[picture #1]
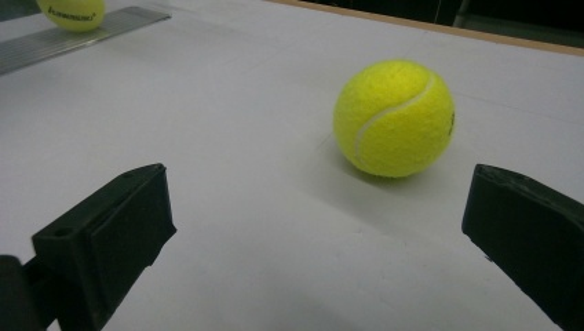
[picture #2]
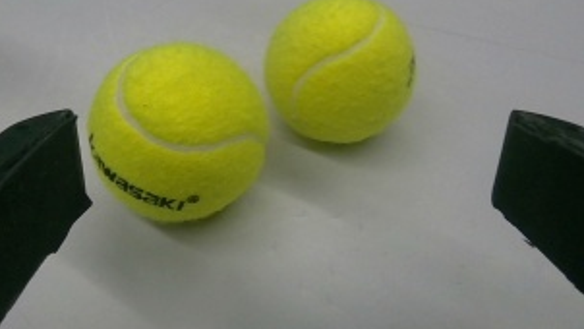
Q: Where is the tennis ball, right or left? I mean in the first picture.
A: Right.
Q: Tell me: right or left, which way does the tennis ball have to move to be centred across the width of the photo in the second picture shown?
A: Right.
